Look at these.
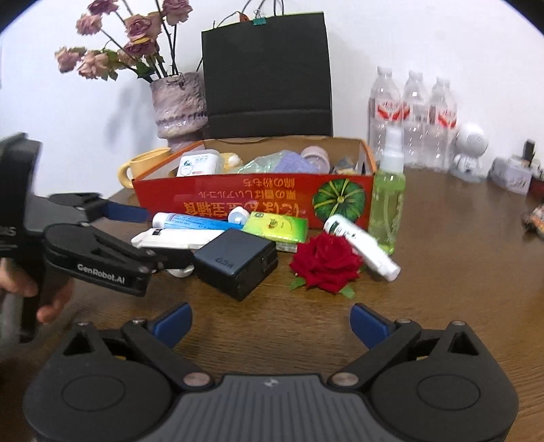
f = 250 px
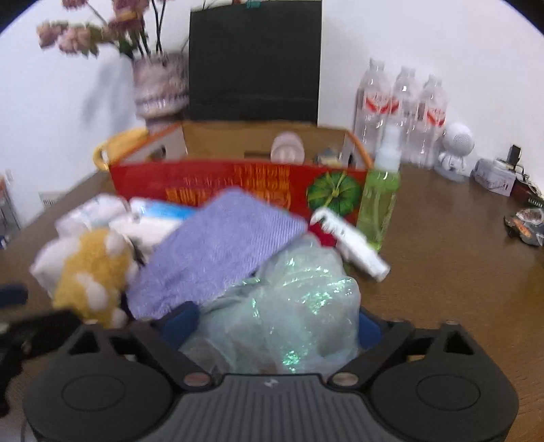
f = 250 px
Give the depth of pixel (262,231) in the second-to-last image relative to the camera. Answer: Approximately 25.3 cm.
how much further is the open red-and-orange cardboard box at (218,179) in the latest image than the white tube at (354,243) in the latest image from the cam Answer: The open red-and-orange cardboard box at (218,179) in the latest image is farther by 4.9 cm.
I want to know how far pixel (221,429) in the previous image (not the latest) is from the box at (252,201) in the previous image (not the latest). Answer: It's about 26.4 cm.
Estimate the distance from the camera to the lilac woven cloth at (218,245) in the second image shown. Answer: 17.9 cm or so.
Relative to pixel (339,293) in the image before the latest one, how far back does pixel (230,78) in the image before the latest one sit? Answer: Roughly 20.1 cm.
